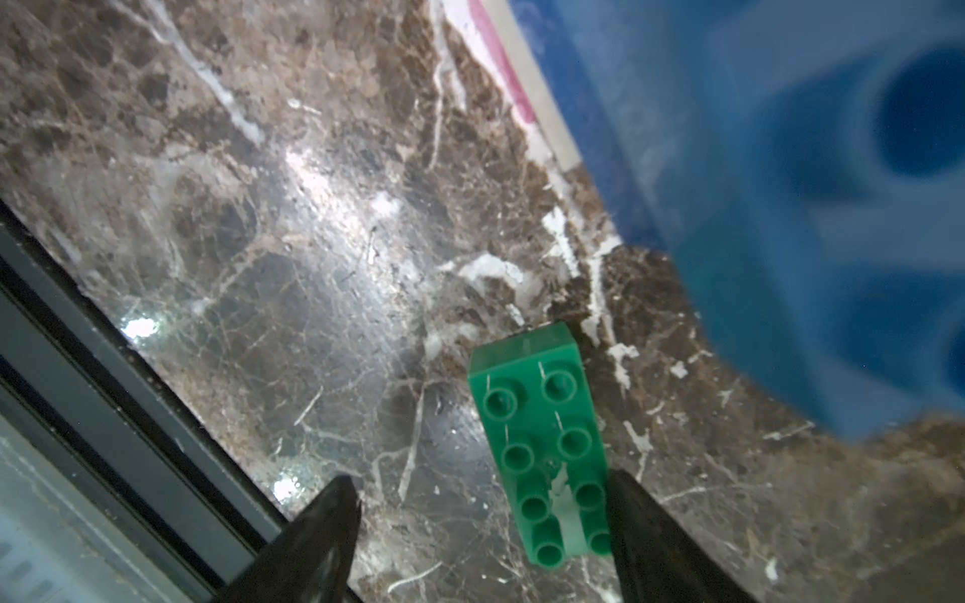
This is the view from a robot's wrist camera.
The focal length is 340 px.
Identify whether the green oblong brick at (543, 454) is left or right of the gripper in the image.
Right
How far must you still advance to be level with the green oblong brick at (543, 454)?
0.5 centimetres
